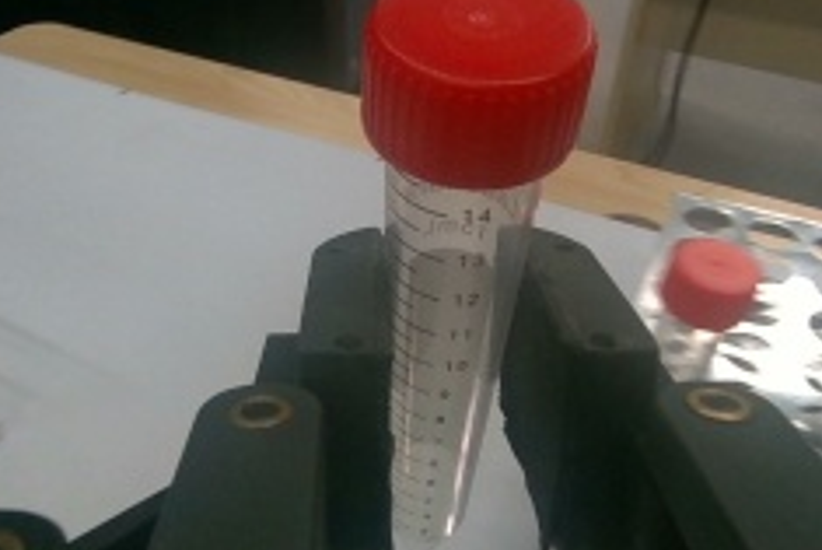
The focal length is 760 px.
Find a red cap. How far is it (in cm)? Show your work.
Pixel: (480, 40)
Edge pixels: (364, 59), (585, 95)
Size in the image = √((585 − 364)² + (95 − 59)²) = 224 px
True size ≈ 1.9 cm
Distance from the camera = focal length × true size ÷ size in the image = 760 × 1.9 ÷ 224 = 6.4 cm
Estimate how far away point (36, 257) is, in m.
0.39
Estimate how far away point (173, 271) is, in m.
0.38
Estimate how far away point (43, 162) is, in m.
0.45
